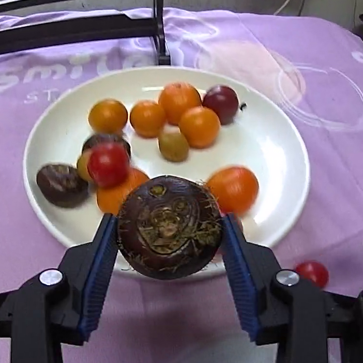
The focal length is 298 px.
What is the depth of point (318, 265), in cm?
18.6
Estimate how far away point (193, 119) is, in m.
0.274
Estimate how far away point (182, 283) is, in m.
0.199
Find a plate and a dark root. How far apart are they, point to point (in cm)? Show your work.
Plate: at (284, 169), depth ~ 26.0 cm
Dark root: at (168, 231), depth ~ 10.4 cm
Offset in the image plane ~ 10.8 cm
Depth offset = 26.0 - 10.4 = 15.6 cm
Total distance = sqrt(offset in the image plane**2 + depth offset**2) = sqrt(10.8**2 + 15.6**2) = 19.0 cm
